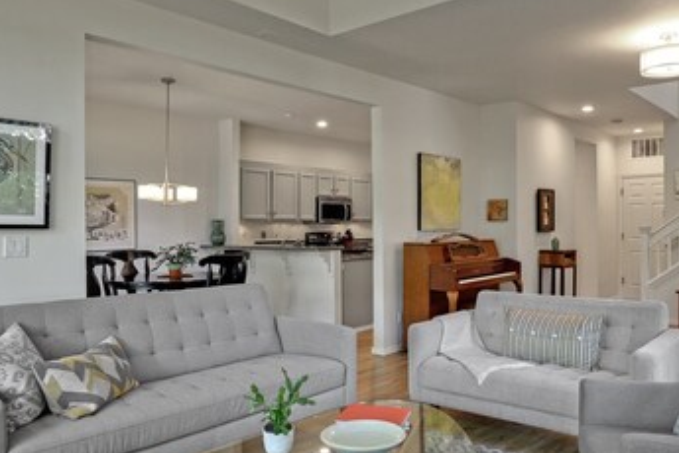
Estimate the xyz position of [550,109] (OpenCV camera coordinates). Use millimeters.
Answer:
(2505, -1386, 7415)

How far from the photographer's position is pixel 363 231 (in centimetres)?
1031

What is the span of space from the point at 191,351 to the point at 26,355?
964mm

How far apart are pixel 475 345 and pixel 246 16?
262 centimetres

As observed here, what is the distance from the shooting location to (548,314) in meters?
3.68

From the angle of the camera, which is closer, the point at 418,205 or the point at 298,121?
the point at 418,205

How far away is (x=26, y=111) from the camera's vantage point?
3560 millimetres

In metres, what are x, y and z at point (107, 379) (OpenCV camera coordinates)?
(-1.04, 0.68, 2.91)

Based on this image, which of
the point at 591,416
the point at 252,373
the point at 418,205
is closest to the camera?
the point at 591,416

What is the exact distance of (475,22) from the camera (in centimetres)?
439

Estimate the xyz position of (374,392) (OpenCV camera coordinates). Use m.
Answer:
(0.27, 1.22, 4.64)

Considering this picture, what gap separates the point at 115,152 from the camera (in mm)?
7474

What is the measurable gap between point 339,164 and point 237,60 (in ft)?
18.1

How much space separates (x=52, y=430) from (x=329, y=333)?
1678 millimetres

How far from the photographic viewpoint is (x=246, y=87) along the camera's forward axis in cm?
648

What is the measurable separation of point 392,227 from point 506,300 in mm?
2224

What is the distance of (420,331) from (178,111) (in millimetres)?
5112

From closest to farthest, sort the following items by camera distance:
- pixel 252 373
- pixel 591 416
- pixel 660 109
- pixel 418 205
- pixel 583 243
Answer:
pixel 591 416 < pixel 252 373 < pixel 418 205 < pixel 660 109 < pixel 583 243

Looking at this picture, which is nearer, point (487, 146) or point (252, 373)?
point (252, 373)

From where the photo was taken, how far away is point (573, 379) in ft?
10.6

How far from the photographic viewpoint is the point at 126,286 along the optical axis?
5.75 m

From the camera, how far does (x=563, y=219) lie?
789cm

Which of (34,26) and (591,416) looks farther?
(34,26)
